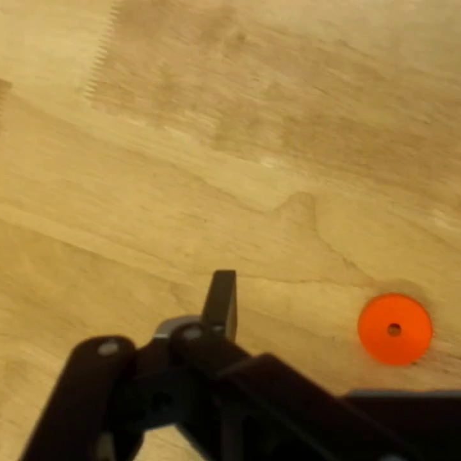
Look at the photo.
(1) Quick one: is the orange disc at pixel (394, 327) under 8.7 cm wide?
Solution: yes
